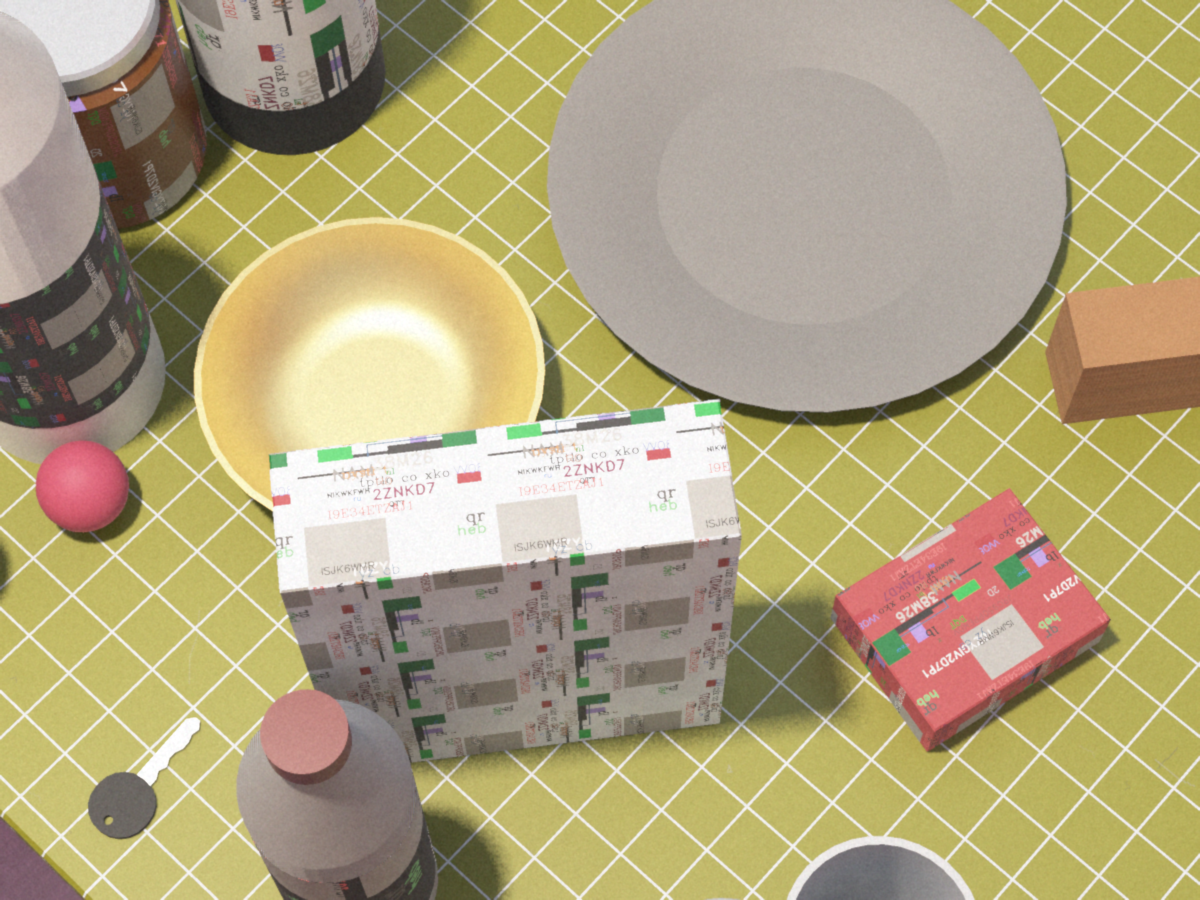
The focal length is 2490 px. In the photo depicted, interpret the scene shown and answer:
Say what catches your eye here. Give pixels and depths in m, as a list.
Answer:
- bottle [335, 803]: 0.867 m
- plate [807, 195]: 1.155 m

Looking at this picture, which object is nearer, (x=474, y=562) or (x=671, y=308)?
(x=474, y=562)

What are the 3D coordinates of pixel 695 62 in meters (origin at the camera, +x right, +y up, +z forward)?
(0.045, 0.184, 1.179)

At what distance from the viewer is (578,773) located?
1.048 metres

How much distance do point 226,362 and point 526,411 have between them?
5.37 inches

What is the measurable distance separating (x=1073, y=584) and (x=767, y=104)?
28.1 centimetres

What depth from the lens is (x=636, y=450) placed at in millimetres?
874

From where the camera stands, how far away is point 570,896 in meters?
1.026

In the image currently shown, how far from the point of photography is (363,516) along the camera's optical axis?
0.864 metres

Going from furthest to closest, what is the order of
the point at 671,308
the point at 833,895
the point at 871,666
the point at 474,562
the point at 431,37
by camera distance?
the point at 431,37, the point at 671,308, the point at 871,666, the point at 833,895, the point at 474,562

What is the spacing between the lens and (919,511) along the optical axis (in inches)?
43.10

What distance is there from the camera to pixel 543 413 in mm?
1115

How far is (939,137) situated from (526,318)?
0.731ft

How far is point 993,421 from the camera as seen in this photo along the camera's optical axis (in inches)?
43.78

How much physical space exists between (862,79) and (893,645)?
294 millimetres

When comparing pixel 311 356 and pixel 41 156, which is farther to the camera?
pixel 311 356

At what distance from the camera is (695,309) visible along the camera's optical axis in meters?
1.127

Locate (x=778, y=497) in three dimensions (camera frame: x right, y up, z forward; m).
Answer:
(0.079, -0.021, 1.098)
